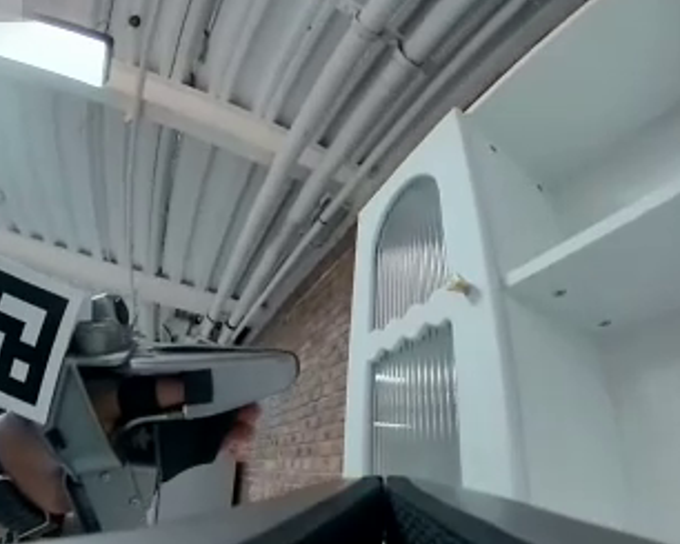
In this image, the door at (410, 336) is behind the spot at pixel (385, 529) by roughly 31 centimetres.
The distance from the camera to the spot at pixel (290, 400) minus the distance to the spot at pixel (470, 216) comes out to 124 centimetres.
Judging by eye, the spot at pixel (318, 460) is 114 centimetres from the camera.
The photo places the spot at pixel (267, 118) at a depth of 159 centimetres.
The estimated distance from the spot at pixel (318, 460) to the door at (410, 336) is 99 centimetres.
